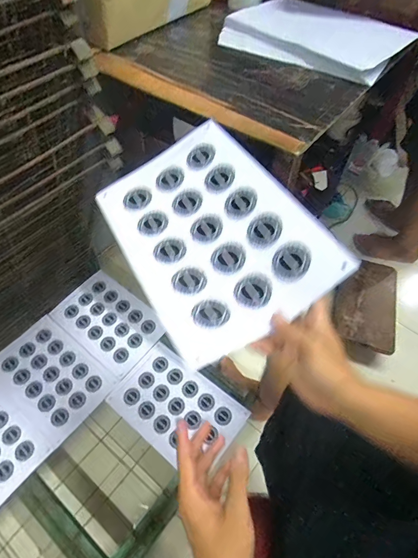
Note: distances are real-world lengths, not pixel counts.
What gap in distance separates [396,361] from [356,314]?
18.6cm

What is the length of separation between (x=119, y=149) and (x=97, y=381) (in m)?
0.655

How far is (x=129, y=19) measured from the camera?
713 millimetres

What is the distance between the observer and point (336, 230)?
1523 millimetres

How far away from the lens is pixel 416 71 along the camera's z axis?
1299 mm

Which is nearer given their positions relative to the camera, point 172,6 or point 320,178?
point 172,6

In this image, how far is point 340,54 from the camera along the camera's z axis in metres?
0.881

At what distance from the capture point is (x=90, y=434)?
989mm

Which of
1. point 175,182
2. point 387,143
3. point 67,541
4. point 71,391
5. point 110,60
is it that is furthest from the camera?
point 387,143

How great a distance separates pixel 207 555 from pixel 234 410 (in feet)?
1.949

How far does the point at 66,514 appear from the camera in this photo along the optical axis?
821mm

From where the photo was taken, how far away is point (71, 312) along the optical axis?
109.8 cm

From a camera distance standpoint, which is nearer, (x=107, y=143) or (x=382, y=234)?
(x=107, y=143)

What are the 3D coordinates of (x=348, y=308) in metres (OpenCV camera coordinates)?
(0.435, 0.092, 1.103)

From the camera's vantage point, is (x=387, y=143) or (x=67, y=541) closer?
(x=67, y=541)

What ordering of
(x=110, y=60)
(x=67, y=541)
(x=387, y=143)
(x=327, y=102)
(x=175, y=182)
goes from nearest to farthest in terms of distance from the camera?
(x=175, y=182) → (x=327, y=102) → (x=110, y=60) → (x=67, y=541) → (x=387, y=143)

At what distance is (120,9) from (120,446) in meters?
1.016

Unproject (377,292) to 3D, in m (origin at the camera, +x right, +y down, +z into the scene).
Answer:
(0.563, 0.044, 1.178)

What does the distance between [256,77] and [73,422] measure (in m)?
0.919

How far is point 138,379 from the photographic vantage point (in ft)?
3.184

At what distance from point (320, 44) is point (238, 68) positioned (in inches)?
15.00

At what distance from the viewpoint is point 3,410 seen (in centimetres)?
92.2

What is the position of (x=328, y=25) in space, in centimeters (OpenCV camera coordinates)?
(28.3, -60.0, 82.6)
